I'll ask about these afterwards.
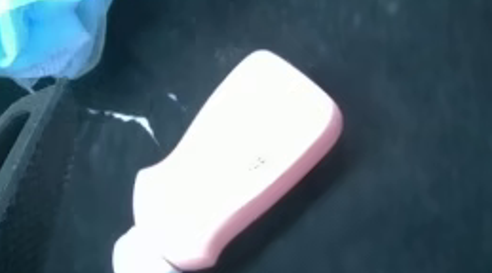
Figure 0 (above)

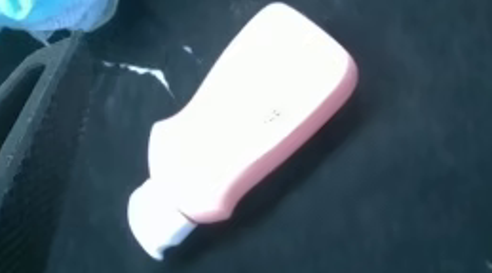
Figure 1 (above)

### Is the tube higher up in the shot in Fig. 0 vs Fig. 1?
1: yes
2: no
2

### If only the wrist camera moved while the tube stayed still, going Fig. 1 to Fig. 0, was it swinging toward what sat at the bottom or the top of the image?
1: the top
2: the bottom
1

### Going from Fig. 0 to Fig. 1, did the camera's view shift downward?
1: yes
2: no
1

